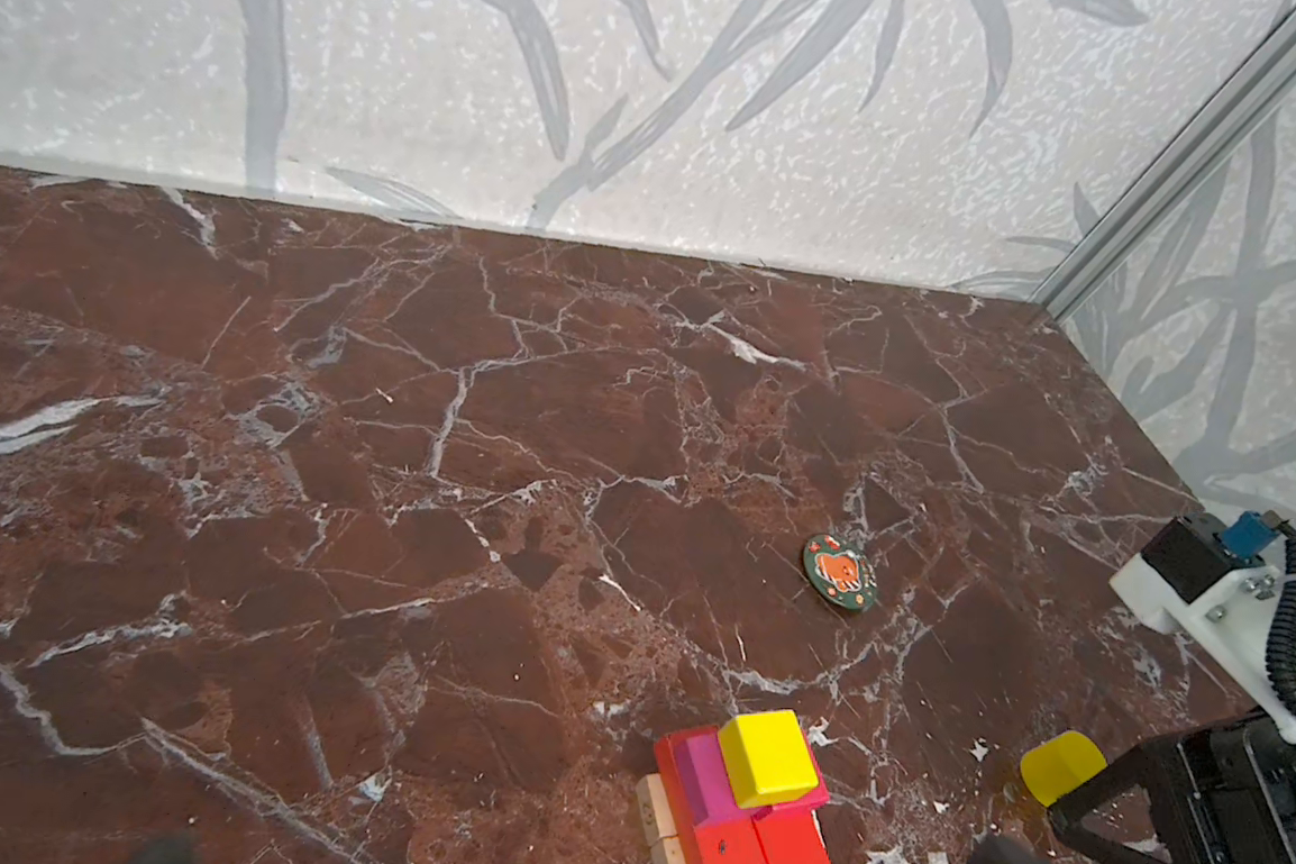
**Question:** Is it the yellow cube at (770, 771) or the green round badge at (838, 570) that's farther from the camera?
**Answer:** The green round badge lies farther out.

**Question:** What's the actual width across the yellow cube at (770, 771) in metres?
**Answer:** 0.034 m or so.

**Question:** Compute the norm of the vector from the green round badge at (838, 570) to the yellow cube at (770, 771). Use metres.
**Answer:** They're about 0.188 m apart.

